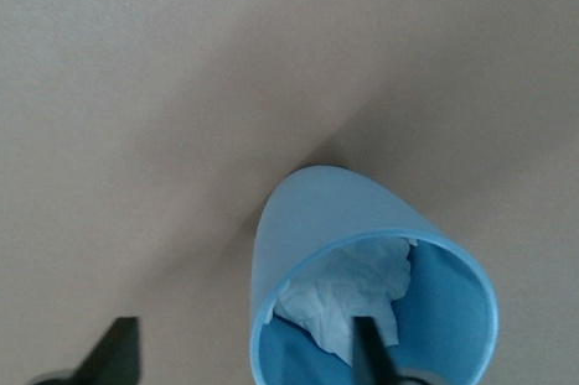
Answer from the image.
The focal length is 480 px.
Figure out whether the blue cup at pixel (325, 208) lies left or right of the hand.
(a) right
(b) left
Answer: a
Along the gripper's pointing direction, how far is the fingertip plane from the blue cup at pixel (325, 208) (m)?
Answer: 0.009 meters
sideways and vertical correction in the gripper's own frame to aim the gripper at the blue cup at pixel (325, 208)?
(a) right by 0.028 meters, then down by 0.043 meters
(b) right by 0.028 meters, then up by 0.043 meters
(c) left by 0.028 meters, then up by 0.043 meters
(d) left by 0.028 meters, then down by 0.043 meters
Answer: b
